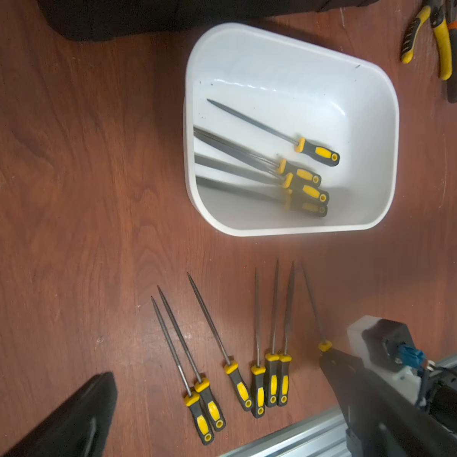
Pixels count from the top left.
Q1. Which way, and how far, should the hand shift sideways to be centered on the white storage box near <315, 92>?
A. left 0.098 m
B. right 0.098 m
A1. B

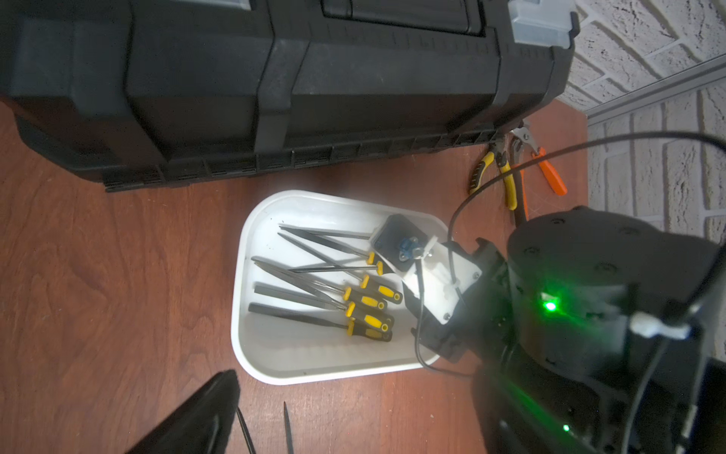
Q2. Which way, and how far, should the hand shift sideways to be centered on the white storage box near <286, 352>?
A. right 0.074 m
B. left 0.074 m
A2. B

